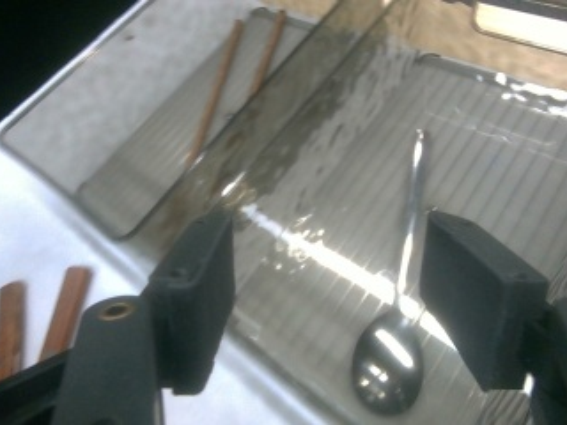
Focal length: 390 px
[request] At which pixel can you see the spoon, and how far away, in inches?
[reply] x=397, y=326, 8 inches
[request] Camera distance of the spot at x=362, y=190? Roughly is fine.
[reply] ~10 inches
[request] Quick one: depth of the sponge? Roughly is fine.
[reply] There isn't a sponge in this view.
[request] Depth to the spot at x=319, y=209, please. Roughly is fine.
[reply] ~10 inches
